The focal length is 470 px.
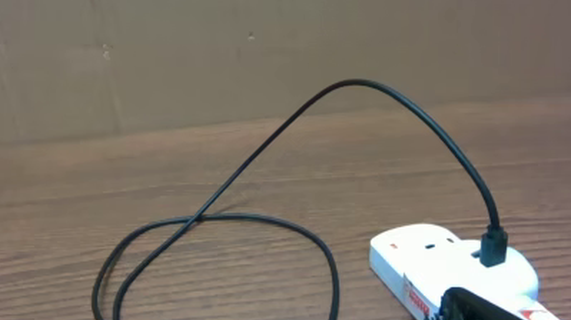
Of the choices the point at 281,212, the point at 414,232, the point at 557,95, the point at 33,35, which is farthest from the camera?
the point at 557,95

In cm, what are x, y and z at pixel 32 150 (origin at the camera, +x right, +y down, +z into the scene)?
(-34.5, -1.2, 59.0)

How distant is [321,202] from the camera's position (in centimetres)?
45.4

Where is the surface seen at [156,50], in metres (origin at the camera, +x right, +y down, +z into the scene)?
(-0.166, -0.142, 0.578)

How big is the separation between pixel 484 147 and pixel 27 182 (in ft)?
1.70

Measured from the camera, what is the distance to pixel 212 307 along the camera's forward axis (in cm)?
33.9

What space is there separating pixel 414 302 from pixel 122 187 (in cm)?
32.3

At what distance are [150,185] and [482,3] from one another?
0.45 m

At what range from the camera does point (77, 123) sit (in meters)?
0.61

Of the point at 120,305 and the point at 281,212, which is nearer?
the point at 120,305

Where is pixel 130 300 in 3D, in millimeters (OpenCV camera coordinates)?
(-118, 108, 345)

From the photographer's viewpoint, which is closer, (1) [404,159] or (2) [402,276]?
(2) [402,276]

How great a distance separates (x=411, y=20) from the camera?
59.3 centimetres

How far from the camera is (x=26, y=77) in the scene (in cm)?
57.6

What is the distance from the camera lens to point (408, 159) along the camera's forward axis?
519 mm

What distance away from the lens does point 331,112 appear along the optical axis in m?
0.64

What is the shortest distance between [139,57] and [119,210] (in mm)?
225

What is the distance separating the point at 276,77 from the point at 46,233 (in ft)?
1.11

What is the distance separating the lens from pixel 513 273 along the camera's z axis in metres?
0.28

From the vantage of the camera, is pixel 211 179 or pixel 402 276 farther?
pixel 211 179

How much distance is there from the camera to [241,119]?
0.63 metres

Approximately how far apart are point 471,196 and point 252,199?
200 millimetres

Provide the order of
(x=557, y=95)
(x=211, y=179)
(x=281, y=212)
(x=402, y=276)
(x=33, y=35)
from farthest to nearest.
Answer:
(x=557, y=95) → (x=33, y=35) → (x=211, y=179) → (x=281, y=212) → (x=402, y=276)
